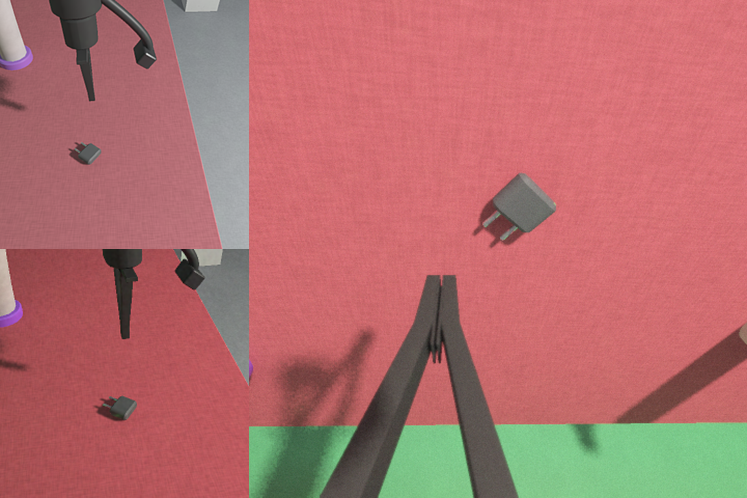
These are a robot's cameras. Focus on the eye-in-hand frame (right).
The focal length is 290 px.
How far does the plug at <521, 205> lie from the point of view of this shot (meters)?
0.204 meters, roughly.
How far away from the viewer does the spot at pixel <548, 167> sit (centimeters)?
Approximately 20.7 centimeters.
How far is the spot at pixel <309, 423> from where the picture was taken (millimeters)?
I'd estimate 400 millimeters.
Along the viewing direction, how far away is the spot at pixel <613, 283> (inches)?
11.3 inches or so.
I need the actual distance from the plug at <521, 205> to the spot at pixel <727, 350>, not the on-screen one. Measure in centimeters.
The distance is about 35.3 centimeters.
